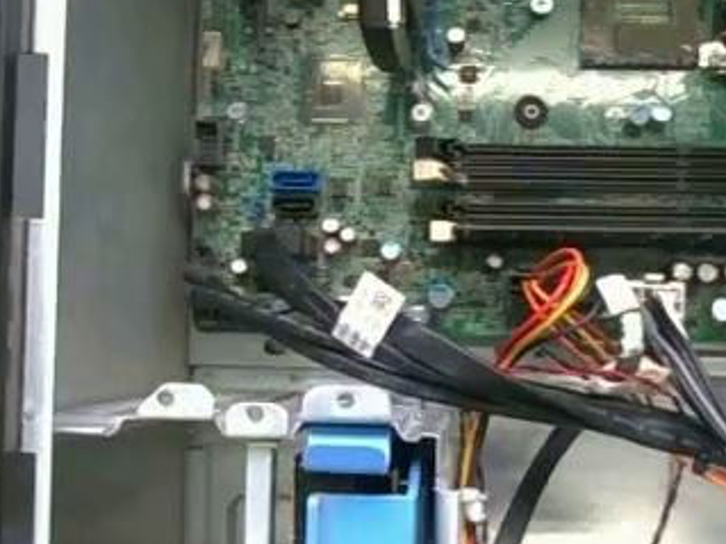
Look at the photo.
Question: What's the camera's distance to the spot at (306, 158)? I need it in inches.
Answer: Its depth is about 12.9 inches.

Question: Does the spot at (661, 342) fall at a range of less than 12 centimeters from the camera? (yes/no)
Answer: no

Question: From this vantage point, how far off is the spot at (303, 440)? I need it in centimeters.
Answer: Depth: 18.8 centimeters.

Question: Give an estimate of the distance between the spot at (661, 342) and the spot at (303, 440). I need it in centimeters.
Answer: About 12.7 centimeters.

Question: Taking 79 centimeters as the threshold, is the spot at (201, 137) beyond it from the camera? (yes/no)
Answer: no

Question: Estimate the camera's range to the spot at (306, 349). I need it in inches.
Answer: Its depth is about 10.4 inches.

